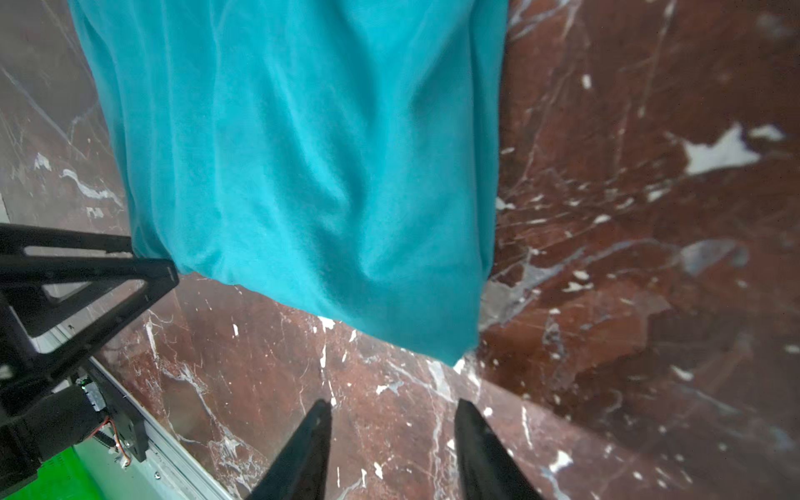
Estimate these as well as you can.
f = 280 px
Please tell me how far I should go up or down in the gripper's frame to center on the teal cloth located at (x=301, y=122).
0.081 m up

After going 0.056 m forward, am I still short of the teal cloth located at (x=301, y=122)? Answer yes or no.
no

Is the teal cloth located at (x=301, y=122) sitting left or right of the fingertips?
left

